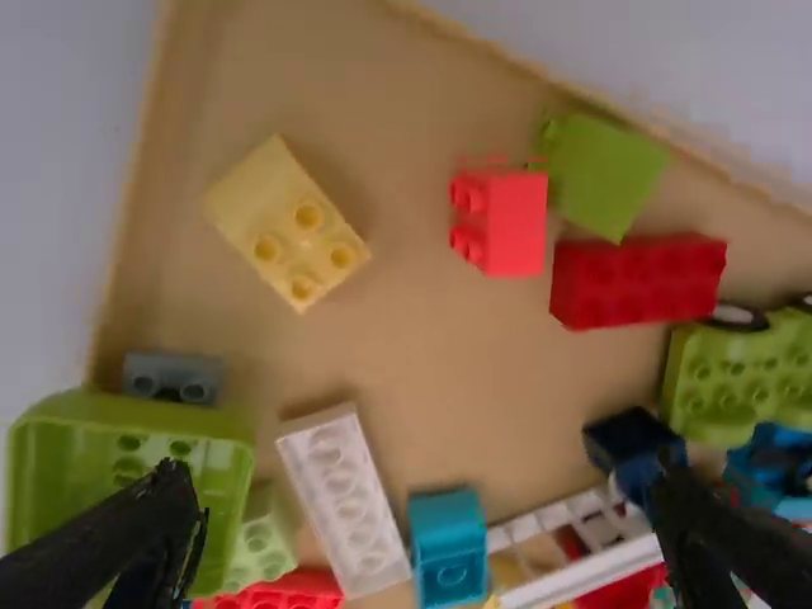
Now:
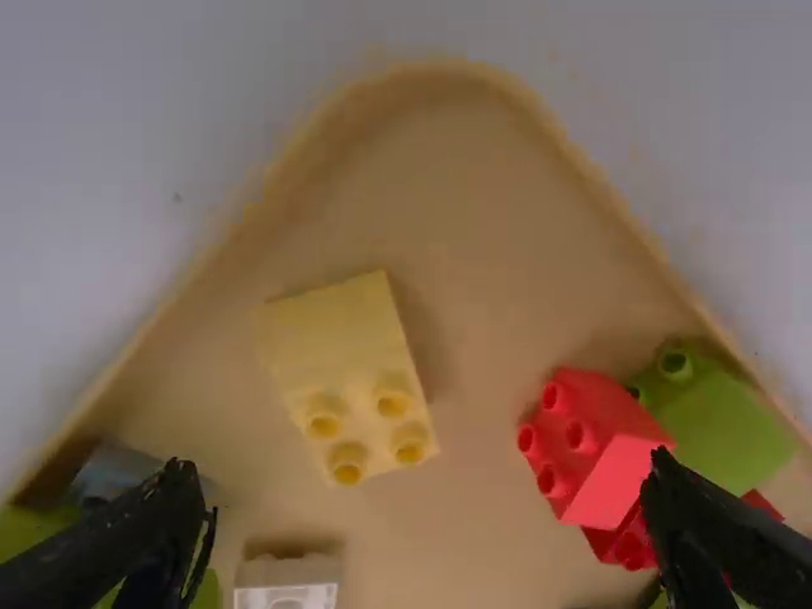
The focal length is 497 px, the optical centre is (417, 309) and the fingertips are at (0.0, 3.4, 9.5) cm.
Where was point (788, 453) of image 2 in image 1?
[656, 161]
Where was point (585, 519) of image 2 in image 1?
[509, 268]
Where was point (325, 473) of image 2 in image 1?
[285, 296]
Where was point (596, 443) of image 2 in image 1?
[483, 198]
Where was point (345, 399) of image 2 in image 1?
[274, 228]
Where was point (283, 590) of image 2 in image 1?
[316, 431]
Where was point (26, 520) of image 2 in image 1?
[104, 399]
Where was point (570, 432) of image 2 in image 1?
[466, 204]
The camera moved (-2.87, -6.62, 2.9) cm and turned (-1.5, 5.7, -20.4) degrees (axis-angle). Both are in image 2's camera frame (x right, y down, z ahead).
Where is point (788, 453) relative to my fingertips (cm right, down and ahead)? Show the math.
In image 1: (656, 161)
Lens distortion: small
With the camera's turn undone = (656, 161) rotated by (1.5, -5.7, 20.4) degrees = (636, 235)
Disparity in y = 235 - 453 = -218 px
Pixels from centre = 235 - 309 = -74 px
Depth = (focal length × move down - pixels from centre × move ahead) / disparity = (497 × (-6.62) - (-74) × 2.9) / (-218) = (-3290.14 - (-214.6)) / (-218) = -3075.54 / (-218) = 14.1 cm
Right of the camera ≈ 10.7 cm
Down from the camera ≈ 4.1 cm
From the fingertips = (right, down, depth) - fingertips = (10.7, 4.1, 14.1) - (0.0, 3.4, 9.5) = (10.7, 0.7, 4.6) cm
Between the fingers? no
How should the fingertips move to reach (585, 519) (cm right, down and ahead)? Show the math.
In image 1: (509, 268)
Lens distortion: small
With the camera's turn undone = (509, 268) rotated by (1.5, -5.7, 20.4) degrees = (470, 281)
Disparity in y = 281 - 519 = -238 px
Pixels from centre = 281 - 309 = -28 px
Depth = (focal length × move down - pixels from centre × move ahead) / disparity = (497 × (-6.62) - (-28) × 2.9) / (-238) = (-3290.14 - (-81.2)) / (-238) = -3208.94 / (-238) = 13.5 cm
Right of the camera = (x - centre x) × depth / focal length = (585 - 417) × 13.5 / 497 = 4.6 cm
Down from the camera = (y - centre y) × depth / focal length = (519 - 309) × 13.5 / 497 = 5.7 cm
From the fingertips = (right, down, depth) - fingertips = (4.6, 5.7, 13.5) - (0.0, 3.4, 9.5) = (4.6, 2.3, 4.0) cm
Between the fingers? no
